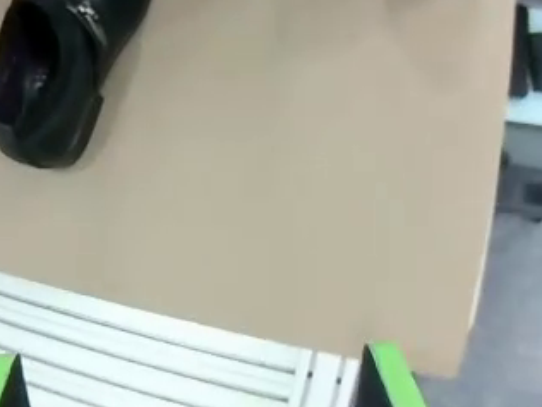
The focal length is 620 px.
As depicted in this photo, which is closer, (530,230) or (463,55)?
(463,55)

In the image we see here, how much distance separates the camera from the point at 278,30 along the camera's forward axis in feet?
1.677

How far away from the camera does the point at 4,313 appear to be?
657 millimetres

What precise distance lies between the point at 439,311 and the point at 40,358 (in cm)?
43.3

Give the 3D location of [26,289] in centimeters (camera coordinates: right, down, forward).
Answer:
(-27.1, 9.8, 65.6)

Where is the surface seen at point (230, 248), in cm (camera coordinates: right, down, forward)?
(-3.2, 3.6, 50.1)

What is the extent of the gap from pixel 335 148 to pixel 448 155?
0.093 m

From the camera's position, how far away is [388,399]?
0.397ft

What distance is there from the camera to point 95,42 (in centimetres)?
45.9

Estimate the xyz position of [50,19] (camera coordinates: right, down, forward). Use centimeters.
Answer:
(-17.1, -14.5, 45.4)

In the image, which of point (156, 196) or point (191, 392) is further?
point (191, 392)

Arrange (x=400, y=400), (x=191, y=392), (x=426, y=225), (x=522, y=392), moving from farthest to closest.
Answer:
(x=522, y=392), (x=191, y=392), (x=426, y=225), (x=400, y=400)

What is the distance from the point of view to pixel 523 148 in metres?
0.953

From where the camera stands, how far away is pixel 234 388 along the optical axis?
62.6 cm

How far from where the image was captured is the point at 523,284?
132.6cm

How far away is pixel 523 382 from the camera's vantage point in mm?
1309

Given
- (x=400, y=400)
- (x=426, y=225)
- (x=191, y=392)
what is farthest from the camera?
(x=191, y=392)

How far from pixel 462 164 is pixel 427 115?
4.8 cm

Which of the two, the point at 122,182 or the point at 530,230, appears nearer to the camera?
the point at 122,182

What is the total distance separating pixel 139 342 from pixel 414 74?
1.267ft

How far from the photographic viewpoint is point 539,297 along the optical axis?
4.331 feet

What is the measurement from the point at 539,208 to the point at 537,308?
0.747ft

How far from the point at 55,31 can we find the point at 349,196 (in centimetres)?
26.3
